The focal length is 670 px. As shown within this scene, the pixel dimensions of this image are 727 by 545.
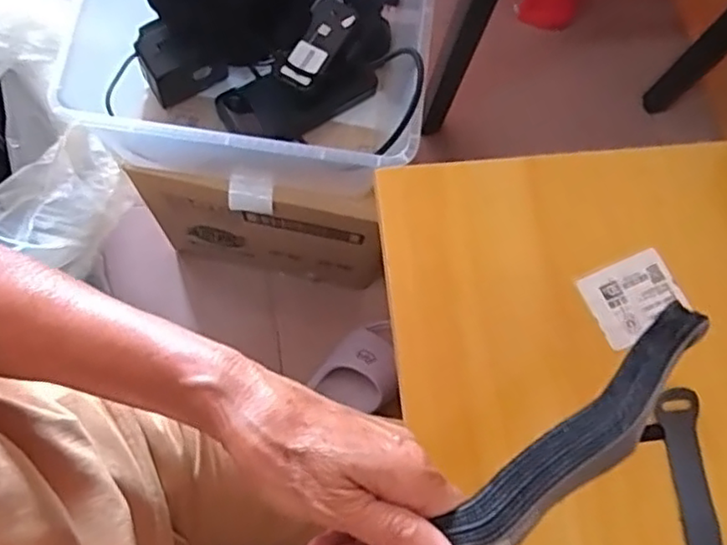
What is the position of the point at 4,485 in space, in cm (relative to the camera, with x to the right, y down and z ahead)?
(-15.5, 9.2, 27.9)

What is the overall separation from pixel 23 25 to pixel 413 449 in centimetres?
64.7

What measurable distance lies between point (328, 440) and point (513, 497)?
81 millimetres

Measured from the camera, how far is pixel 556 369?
0.432m

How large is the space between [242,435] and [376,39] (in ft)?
1.843

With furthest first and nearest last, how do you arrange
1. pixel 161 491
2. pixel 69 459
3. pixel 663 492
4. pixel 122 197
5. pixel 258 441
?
1. pixel 122 197
2. pixel 161 491
3. pixel 663 492
4. pixel 69 459
5. pixel 258 441

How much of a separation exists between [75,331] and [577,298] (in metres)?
0.305

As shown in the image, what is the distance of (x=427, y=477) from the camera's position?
0.269m

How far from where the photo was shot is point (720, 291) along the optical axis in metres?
0.458

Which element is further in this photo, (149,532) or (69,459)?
(149,532)

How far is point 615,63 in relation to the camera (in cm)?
102.4

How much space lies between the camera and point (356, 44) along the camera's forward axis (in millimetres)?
659

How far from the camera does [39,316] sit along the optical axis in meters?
0.296

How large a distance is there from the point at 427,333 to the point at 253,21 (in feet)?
1.173

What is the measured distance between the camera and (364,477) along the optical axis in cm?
26.1

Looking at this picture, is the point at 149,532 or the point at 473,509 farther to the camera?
the point at 149,532

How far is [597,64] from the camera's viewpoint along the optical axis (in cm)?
102.4

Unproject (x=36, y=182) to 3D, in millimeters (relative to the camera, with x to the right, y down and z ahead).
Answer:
(-351, -97, 687)

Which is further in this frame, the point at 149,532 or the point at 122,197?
the point at 122,197

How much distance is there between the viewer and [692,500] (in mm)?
415

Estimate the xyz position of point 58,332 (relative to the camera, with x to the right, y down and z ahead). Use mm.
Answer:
(-140, 28, 296)

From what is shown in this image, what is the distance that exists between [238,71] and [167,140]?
17.2 cm

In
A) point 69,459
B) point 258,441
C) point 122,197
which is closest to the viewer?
point 258,441
